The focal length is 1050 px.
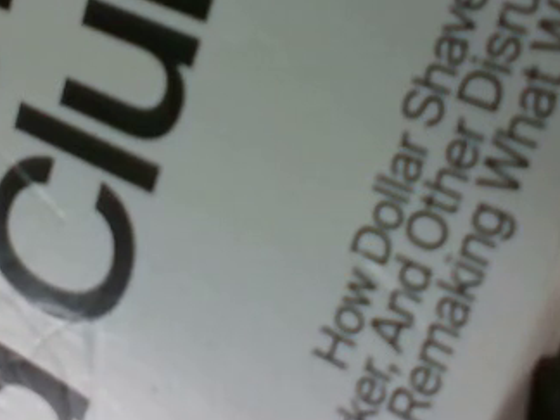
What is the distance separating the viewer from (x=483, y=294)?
0.118 m

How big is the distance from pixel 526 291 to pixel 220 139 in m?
0.038

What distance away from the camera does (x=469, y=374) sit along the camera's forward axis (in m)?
0.121

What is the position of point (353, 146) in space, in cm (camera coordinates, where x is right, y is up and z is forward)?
(0.8, 0.7, 11.9)

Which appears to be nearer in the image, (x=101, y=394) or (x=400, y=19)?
(x=400, y=19)

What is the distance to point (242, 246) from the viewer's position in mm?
126

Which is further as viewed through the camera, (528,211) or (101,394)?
(101,394)

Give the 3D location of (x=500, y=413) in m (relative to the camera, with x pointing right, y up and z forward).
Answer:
(0.024, -0.023, 0.121)

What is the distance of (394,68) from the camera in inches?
4.55

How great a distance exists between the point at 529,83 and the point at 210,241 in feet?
0.136

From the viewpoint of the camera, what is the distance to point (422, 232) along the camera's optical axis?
0.389 ft

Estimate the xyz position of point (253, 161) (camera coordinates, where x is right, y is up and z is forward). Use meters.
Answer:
(-0.003, 0.006, 0.124)

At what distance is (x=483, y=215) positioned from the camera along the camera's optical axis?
11.7cm

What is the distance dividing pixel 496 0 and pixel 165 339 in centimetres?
5.8

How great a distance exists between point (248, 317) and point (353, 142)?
26mm

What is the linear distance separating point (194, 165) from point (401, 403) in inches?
1.45

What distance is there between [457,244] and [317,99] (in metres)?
0.022

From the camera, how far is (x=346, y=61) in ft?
0.385

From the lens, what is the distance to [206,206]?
0.417 feet

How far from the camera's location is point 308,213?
0.123 m
